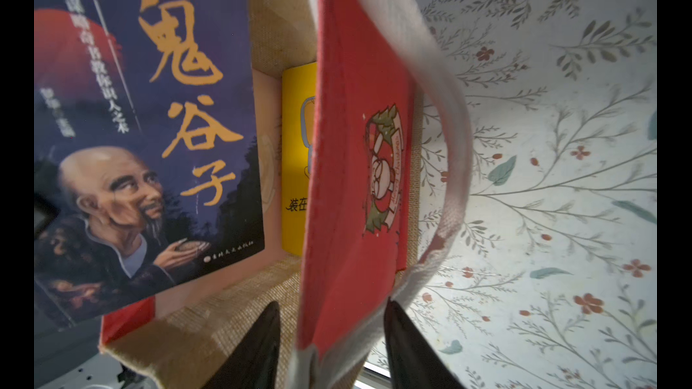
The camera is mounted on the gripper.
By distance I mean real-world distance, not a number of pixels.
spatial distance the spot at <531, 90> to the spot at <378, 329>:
27.8 centimetres.
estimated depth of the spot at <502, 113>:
23.7 centimetres.
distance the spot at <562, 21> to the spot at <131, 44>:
35.0 centimetres.
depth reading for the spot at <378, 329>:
7.6 centimetres.
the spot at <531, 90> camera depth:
22.5 centimetres.
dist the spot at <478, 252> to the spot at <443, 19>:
25.7 centimetres.
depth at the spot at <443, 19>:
25.9 centimetres.
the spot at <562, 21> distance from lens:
21.3 centimetres.
